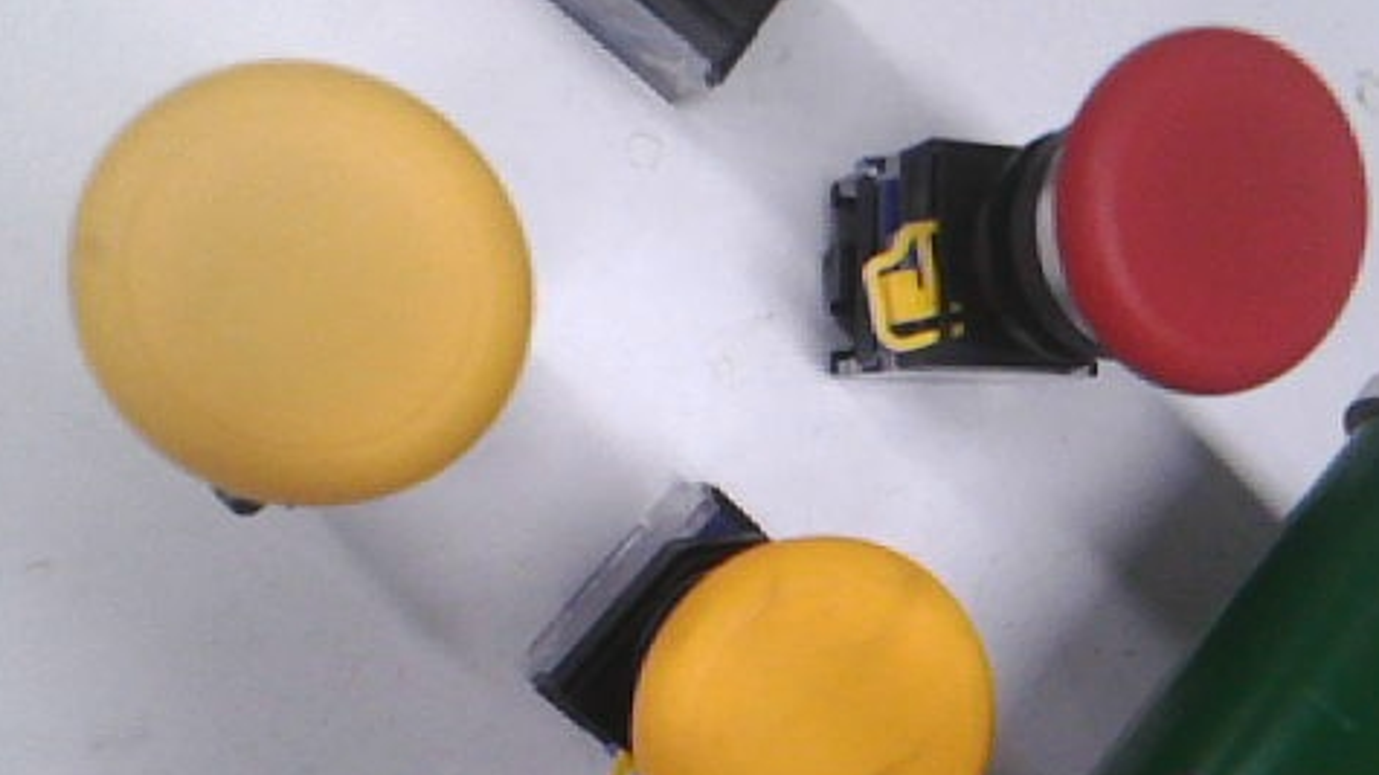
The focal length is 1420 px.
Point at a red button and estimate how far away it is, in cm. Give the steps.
Location: (1212, 201)
Edges: (1210, 30), (1210, 393)
Size in the image = 393 − 30 = 363 px
Actual size ≈ 3.8 cm
Depth = focal length × actual size / size in the image = 1420 × 3.8 / 363 = 14.9 cm
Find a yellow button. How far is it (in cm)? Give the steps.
Location: (303, 271)
Edges: (301, 62), (301, 503)
Size in the image = 503 − 62 = 441 px
Actual size ≈ 3.8 cm
Depth = focal length × actual size / size in the image = 1420 × 3.8 / 441 = 12.2 cm
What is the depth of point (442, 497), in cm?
20.2
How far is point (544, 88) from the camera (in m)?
0.202
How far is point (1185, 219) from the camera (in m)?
0.150
